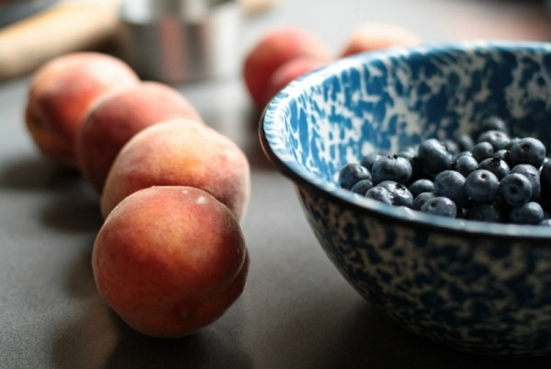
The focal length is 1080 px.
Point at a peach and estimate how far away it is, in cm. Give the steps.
Pixel: (169, 259)
Opposite edges: (95, 278), (244, 243)
Size in the image = √((244 − 95)² + (278 − 243)²) = 153 px
True size ≈ 6.6 cm
Distance = focal length × true size / size in the image = 1080 × 6.6 / 153 = 46.6 cm
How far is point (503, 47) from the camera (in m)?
0.570
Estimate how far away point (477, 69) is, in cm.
57.5
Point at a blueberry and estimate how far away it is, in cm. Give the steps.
Pixel: (485, 212)
Opposite edges: (466, 210), (504, 215)
Size in the image = √((504 − 466)² + (215 − 210)²) = 38 px
True size ≈ 1.6 cm
Distance = focal length × true size / size in the image = 1080 × 1.6 / 38 = 45.5 cm
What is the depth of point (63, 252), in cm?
56.4
